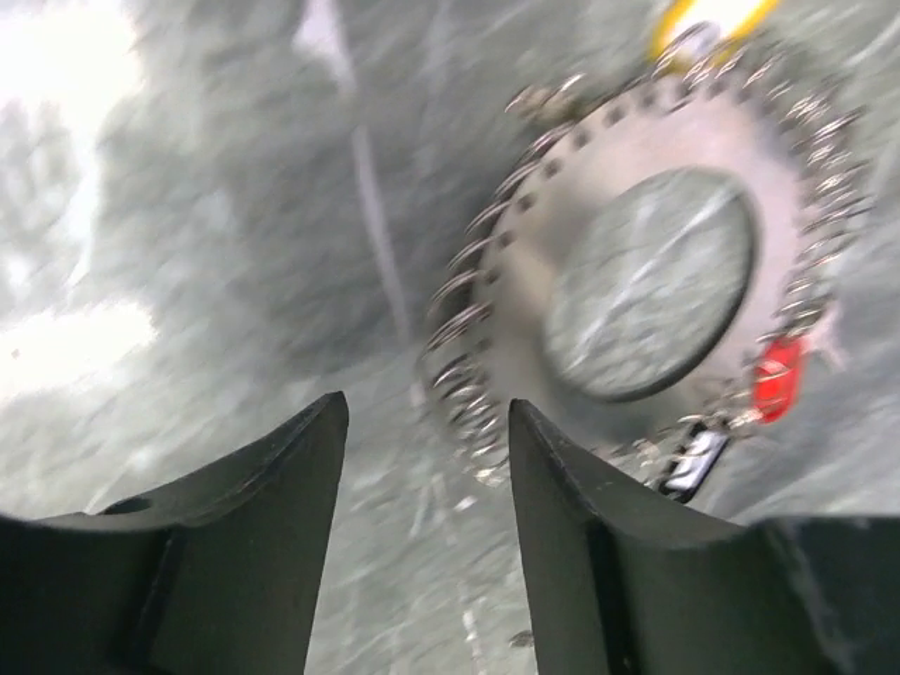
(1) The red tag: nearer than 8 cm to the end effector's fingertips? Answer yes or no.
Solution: No.
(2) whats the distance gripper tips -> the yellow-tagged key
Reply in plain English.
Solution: The gap between the jaw tips and the yellow-tagged key is about 14.1 cm.
